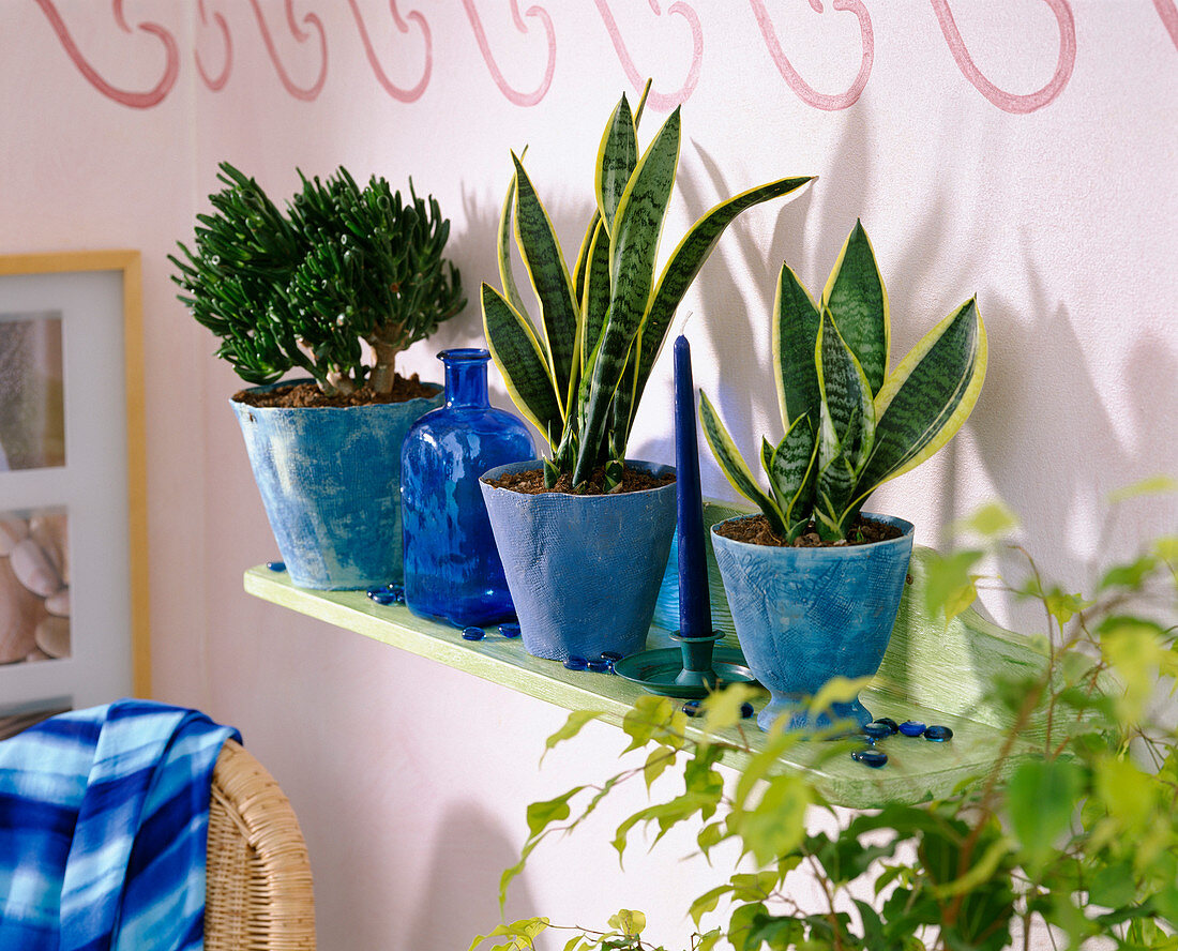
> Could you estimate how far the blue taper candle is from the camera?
1.30 m
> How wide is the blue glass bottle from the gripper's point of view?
0.12 m
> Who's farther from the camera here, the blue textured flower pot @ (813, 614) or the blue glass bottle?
the blue glass bottle
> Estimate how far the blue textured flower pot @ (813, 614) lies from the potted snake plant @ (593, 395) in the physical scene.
0.25 m
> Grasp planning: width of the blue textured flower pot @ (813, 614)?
0.14 m
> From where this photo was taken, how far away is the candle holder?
1.31 m
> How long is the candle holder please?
0.10 m
